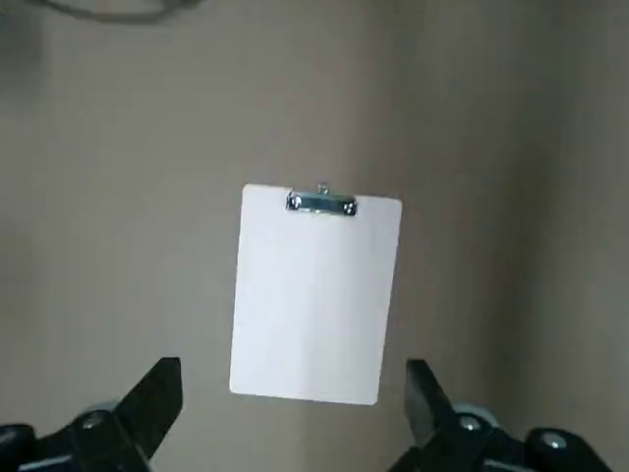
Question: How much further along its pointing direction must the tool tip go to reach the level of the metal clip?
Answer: 38.2 centimeters.

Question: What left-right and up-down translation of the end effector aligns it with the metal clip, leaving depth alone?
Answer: Right: 0.1 centimeters / up: 5.7 centimeters.

